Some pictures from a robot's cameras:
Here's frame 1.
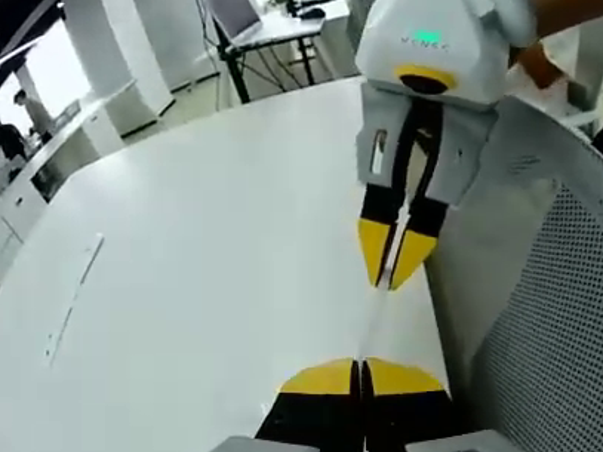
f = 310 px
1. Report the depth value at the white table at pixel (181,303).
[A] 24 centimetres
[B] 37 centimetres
B
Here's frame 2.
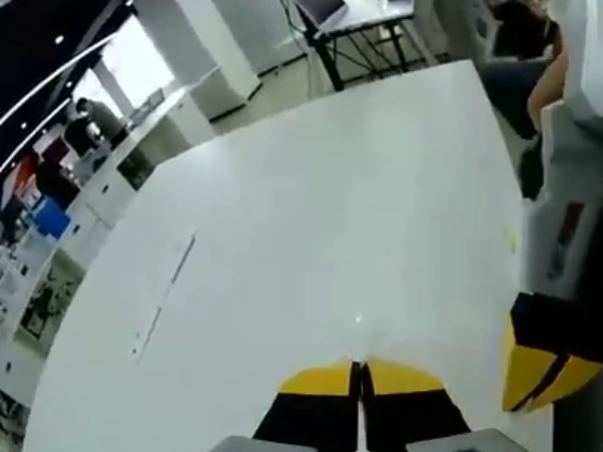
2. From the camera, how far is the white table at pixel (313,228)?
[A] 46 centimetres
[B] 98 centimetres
A
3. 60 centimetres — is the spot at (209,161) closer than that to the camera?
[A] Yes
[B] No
B
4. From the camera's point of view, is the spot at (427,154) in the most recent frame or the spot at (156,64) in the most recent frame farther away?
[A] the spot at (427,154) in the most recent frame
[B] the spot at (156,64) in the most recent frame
B
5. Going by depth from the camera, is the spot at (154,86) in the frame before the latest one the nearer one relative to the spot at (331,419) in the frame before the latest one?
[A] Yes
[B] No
B
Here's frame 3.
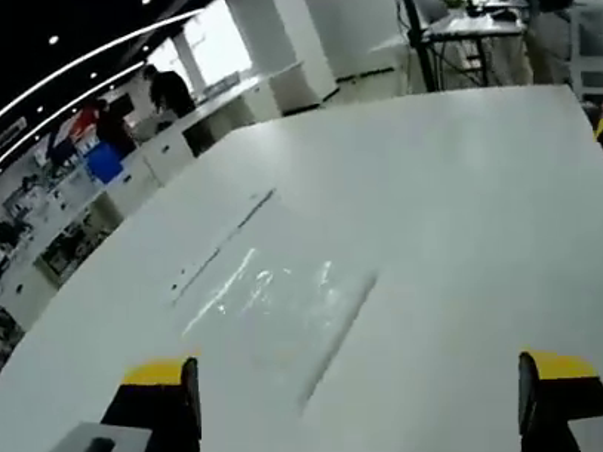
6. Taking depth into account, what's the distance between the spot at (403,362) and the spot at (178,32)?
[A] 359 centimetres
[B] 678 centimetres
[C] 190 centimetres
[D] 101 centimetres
B
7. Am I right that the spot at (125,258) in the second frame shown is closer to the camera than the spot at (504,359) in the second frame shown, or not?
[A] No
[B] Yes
A
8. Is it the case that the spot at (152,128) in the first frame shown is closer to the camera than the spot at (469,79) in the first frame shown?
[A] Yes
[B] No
B
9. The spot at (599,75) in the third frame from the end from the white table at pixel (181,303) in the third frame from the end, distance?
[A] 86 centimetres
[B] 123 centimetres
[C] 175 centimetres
B
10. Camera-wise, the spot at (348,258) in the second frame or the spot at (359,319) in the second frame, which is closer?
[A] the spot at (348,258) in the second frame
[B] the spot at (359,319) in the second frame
B
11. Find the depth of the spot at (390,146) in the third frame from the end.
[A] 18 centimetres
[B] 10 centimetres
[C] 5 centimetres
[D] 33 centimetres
A
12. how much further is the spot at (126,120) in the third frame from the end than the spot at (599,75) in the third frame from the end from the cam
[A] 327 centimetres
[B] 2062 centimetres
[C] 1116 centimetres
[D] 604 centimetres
A
